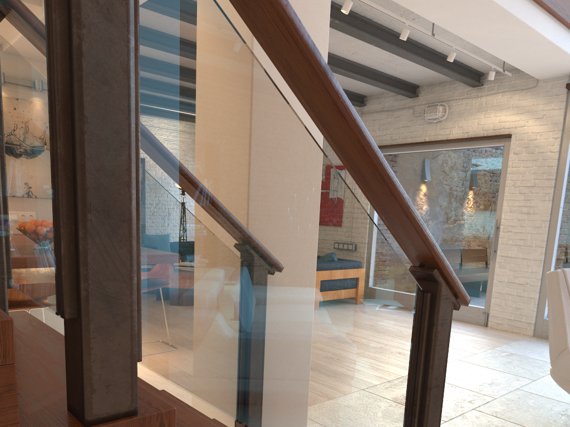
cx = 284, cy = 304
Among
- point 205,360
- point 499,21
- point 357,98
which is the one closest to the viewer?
point 205,360

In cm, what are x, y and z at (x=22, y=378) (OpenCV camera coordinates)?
(-52, 15, 97)

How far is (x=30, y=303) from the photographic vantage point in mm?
3341

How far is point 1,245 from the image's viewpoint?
2.24 ft

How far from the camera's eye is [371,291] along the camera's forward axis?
1.26 metres

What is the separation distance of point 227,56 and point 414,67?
561 cm

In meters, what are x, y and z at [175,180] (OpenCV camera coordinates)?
(-0.19, -0.21, 0.84)

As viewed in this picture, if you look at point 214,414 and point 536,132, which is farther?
point 536,132

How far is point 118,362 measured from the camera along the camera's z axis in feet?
2.58

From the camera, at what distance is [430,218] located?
6.62m

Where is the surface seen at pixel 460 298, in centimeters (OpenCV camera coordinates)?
(54, -2, 149)

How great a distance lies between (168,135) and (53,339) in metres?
0.71

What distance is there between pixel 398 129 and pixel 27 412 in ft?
22.3

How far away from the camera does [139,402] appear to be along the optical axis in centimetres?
88

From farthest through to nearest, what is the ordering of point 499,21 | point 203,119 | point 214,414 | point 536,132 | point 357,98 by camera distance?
1. point 357,98
2. point 536,132
3. point 499,21
4. point 214,414
5. point 203,119

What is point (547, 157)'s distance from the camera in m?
5.37

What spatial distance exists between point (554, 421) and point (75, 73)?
3.46m

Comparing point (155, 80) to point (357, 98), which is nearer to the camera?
point (155, 80)

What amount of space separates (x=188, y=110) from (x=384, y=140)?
6.63 metres

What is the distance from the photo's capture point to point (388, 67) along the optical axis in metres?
5.75

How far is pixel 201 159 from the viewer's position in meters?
0.87

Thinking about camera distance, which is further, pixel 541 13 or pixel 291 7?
pixel 541 13

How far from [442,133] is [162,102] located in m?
6.20
